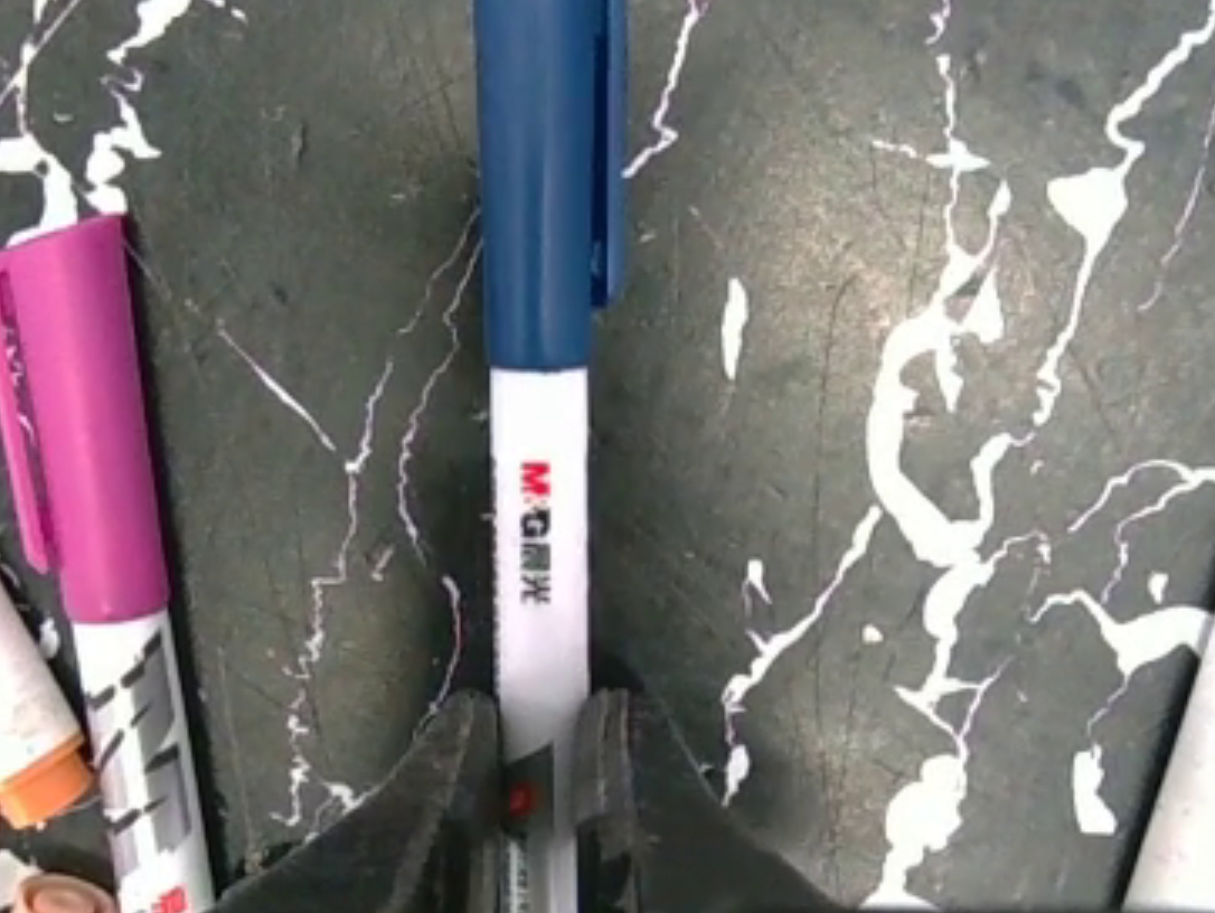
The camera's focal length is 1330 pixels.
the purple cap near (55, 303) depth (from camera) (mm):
129
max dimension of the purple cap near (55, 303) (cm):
3.9
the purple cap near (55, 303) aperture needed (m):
0.014
